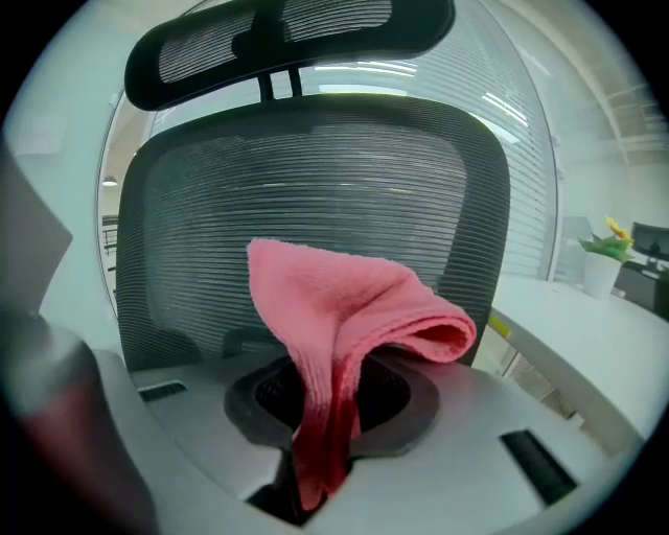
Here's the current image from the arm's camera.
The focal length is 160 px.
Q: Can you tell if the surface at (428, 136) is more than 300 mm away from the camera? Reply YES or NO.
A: NO
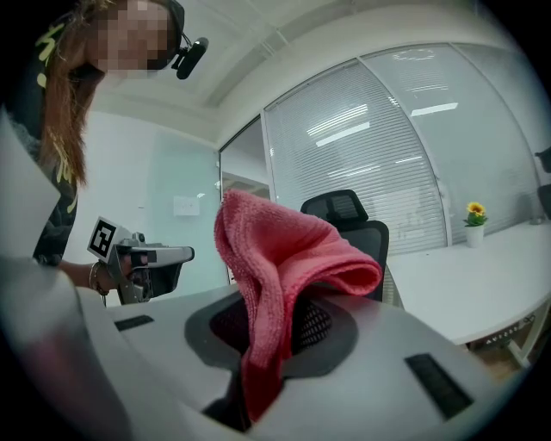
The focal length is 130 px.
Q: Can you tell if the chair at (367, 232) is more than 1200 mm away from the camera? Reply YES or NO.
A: NO
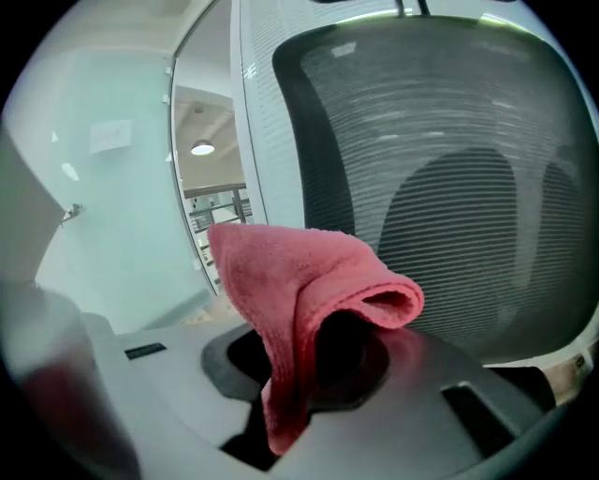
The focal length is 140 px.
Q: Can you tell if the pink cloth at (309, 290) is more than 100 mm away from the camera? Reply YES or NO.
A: NO
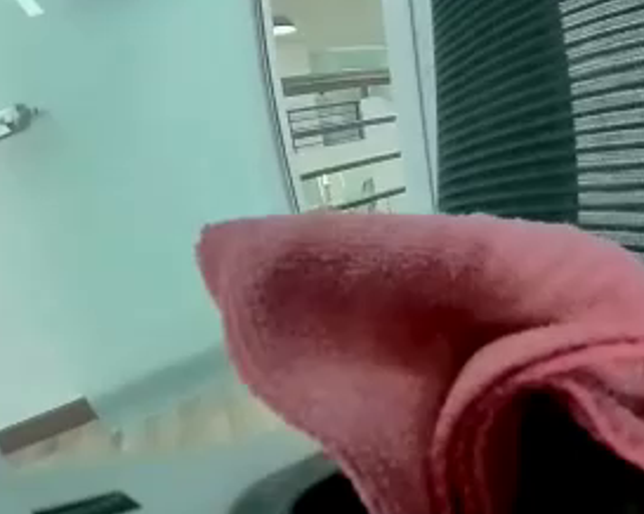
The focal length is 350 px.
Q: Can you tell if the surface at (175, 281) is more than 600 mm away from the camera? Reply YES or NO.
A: YES
